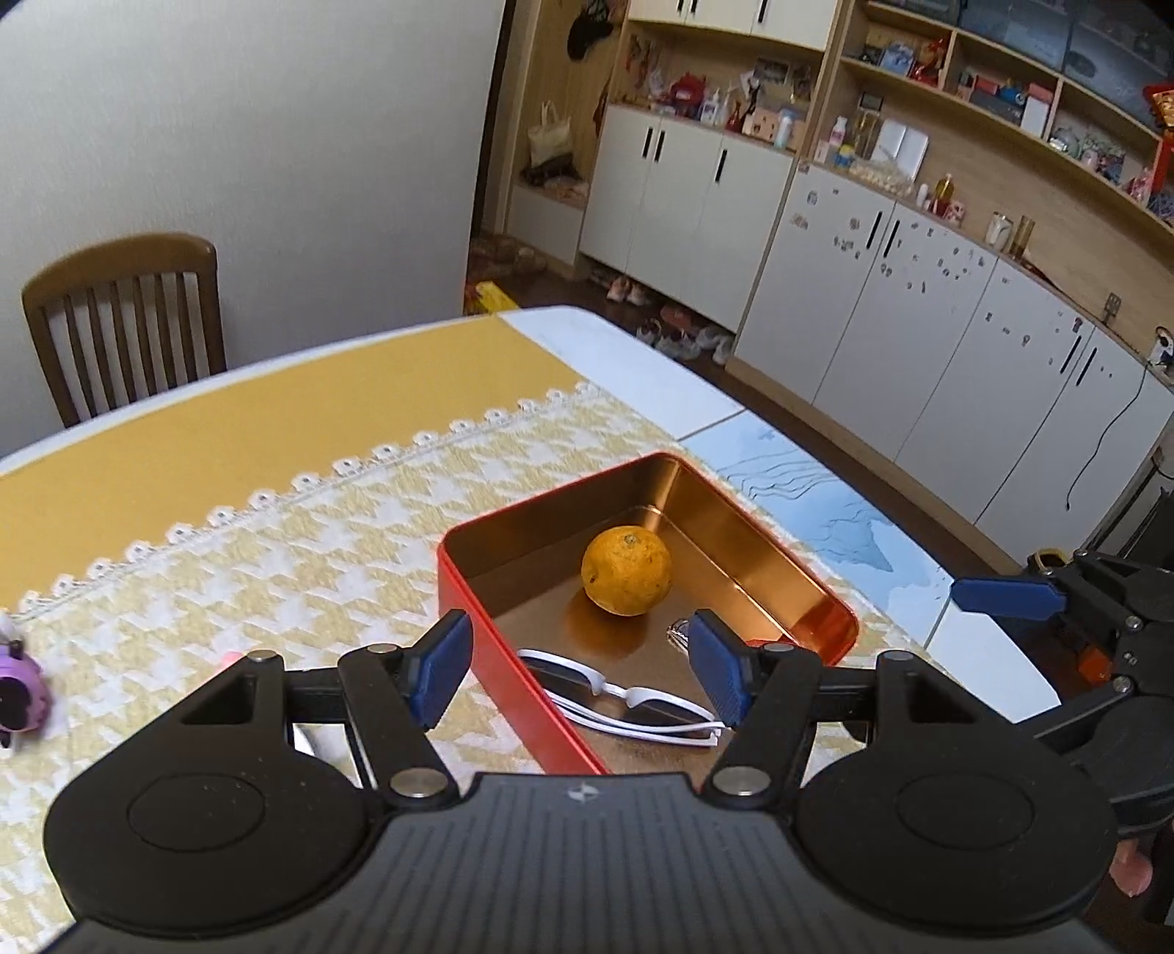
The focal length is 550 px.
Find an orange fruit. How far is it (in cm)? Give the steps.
Position in the image: (625, 571)
Edge pixels: (626, 525), (626, 616)
Apparent size = 616 - 525 = 91 px
Actual size ~ 5.2 cm
Depth = focal length * actual size / apparent size = 550 * 5.2 / 91 = 31.4 cm
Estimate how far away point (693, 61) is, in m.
2.023
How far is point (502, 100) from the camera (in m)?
2.481
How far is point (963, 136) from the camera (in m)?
1.362
